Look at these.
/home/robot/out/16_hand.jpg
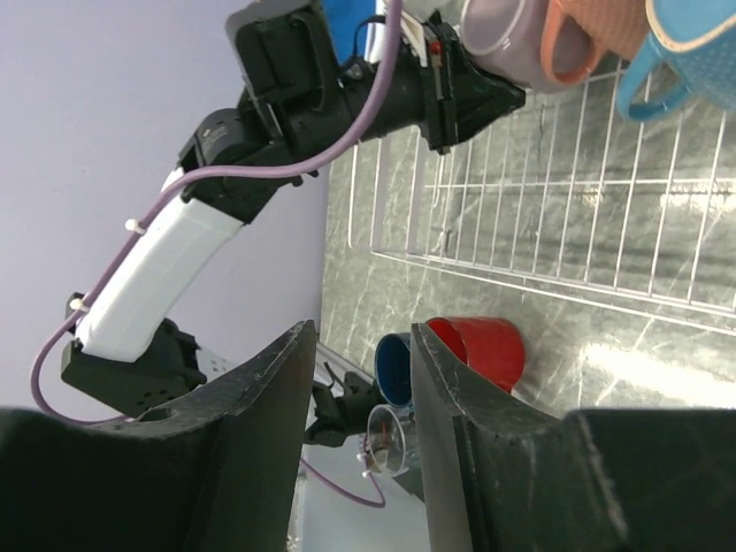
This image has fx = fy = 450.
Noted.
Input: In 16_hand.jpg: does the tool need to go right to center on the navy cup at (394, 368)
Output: yes
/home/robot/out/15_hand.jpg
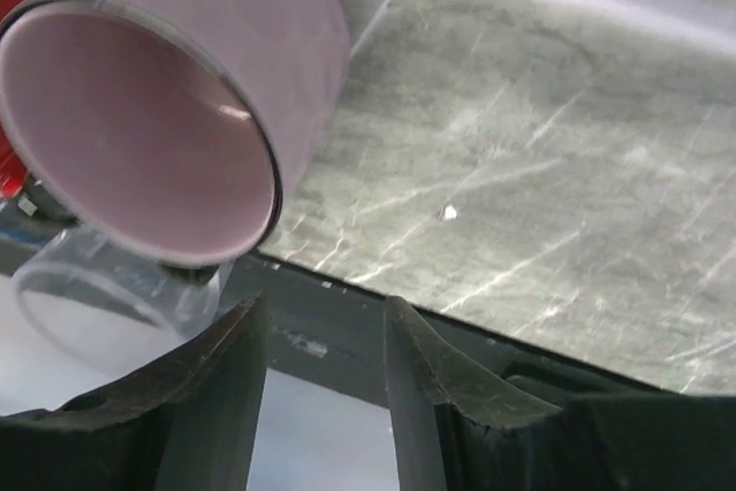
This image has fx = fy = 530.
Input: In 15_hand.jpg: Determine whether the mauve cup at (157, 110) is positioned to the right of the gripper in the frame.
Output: no
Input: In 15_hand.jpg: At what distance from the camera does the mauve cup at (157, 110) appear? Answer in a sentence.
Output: The estimated depth of the mauve cup at (157, 110) from the camera is 20.0 cm.
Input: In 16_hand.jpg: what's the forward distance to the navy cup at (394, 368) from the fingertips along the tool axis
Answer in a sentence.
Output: The gripper's remaining advance to be level with the navy cup at (394, 368) is 19.4 cm.
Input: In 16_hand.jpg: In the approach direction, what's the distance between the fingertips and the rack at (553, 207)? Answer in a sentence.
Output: The along-axis distance from the fingertips to the rack at (553, 207) works out to 25.9 cm.
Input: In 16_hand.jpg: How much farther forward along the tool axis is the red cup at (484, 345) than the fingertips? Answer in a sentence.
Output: The forward offset of the red cup at (484, 345) from the gripper's fingertips along the tool axis is 15.3 cm.
